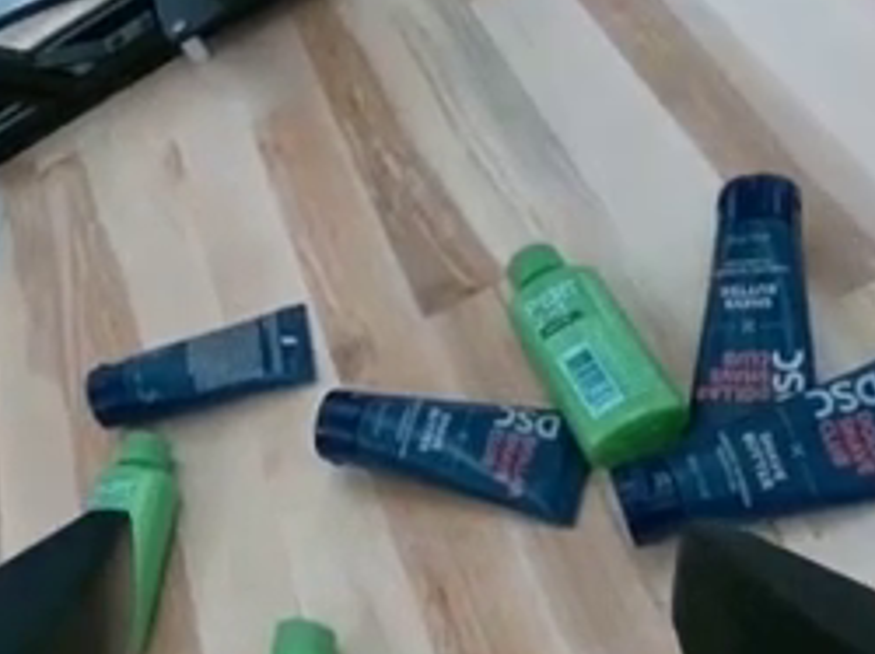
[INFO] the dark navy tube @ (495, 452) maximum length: 10.4 centimeters
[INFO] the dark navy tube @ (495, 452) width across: 3.3 centimeters
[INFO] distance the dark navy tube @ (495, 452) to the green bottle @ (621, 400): 5.0 centimeters
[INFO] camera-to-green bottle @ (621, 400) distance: 39.1 centimeters
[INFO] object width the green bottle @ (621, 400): 3.9 centimeters
